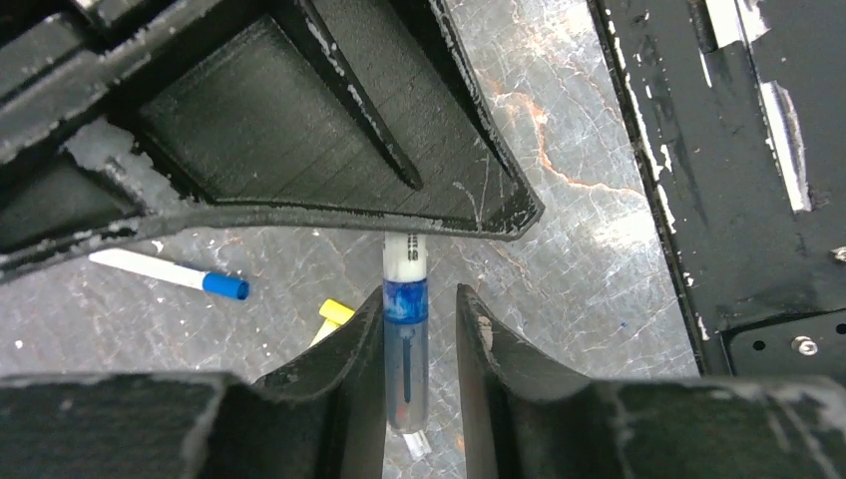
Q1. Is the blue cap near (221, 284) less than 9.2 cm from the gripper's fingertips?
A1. no

